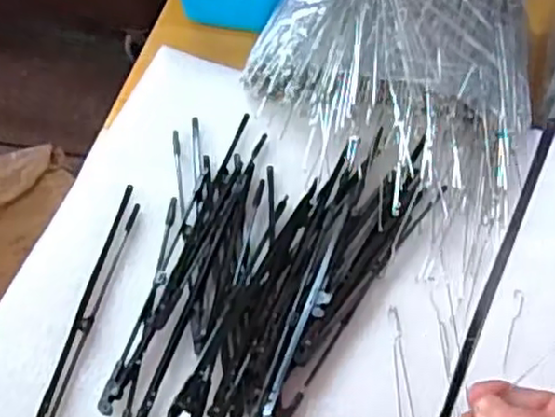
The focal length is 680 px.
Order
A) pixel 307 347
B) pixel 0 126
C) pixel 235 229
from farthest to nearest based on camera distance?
pixel 0 126 > pixel 235 229 > pixel 307 347

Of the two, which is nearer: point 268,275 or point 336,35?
point 268,275

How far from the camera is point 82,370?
0.37m

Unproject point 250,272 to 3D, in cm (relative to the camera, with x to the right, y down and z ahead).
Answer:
(-1.6, 4.0, 42.0)

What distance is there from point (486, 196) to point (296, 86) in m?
0.15

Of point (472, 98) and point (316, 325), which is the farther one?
point (472, 98)

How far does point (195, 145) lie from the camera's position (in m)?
0.49

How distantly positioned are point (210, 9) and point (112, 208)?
20.9 cm

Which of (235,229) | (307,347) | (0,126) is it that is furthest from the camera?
(0,126)

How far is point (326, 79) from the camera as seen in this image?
483 mm

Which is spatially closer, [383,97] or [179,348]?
[179,348]

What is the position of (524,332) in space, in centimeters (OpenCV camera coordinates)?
(14.7, 7.4, 40.8)

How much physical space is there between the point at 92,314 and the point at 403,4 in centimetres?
32.0

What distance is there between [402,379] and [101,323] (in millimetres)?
176

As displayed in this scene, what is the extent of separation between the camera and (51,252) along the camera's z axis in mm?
414

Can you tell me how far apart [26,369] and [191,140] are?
0.20 m

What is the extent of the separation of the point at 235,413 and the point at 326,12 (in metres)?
0.30

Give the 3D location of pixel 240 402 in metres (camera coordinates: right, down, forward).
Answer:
(-0.020, 0.105, 0.369)

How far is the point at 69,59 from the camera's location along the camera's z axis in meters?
1.22

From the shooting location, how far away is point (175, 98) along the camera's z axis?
514 millimetres

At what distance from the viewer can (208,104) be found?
0.51 metres

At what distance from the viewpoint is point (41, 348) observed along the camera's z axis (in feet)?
1.24

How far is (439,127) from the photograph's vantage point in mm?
463
